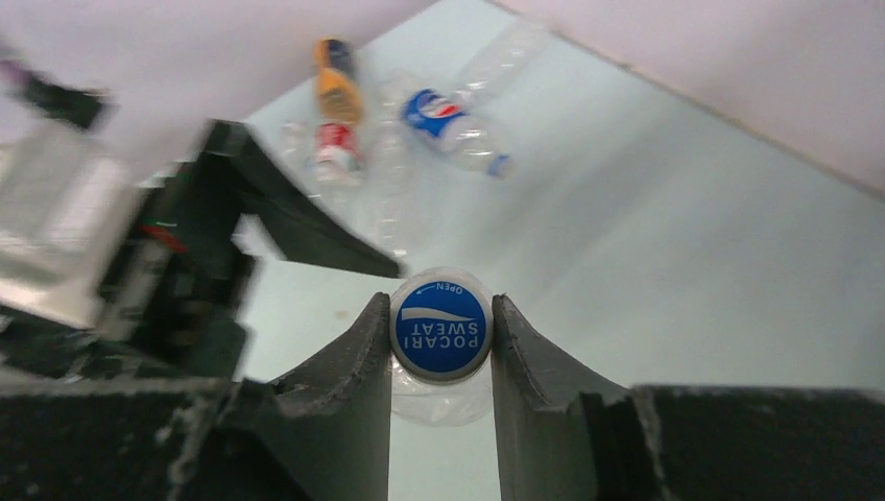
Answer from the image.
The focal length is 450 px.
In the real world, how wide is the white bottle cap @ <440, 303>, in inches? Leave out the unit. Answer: 1.1
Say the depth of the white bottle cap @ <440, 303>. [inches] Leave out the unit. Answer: 4.7
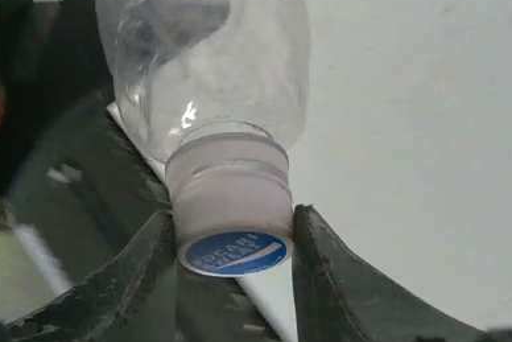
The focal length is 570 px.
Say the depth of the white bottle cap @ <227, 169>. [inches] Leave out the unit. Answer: 5.2
